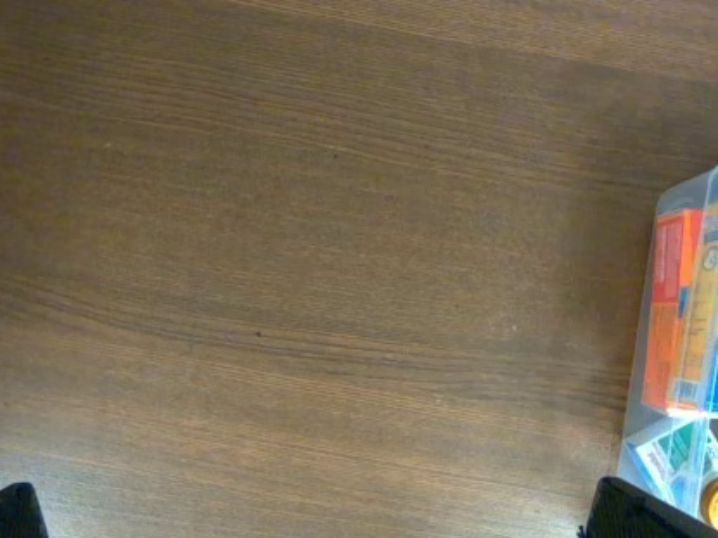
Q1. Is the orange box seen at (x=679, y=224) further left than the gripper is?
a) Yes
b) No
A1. b)

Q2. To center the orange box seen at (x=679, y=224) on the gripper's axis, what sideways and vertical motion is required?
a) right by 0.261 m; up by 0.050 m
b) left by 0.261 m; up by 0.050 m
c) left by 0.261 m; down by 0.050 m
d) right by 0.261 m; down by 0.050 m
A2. d)

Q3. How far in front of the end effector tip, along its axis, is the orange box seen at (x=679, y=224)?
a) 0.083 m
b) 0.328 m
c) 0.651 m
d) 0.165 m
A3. b)

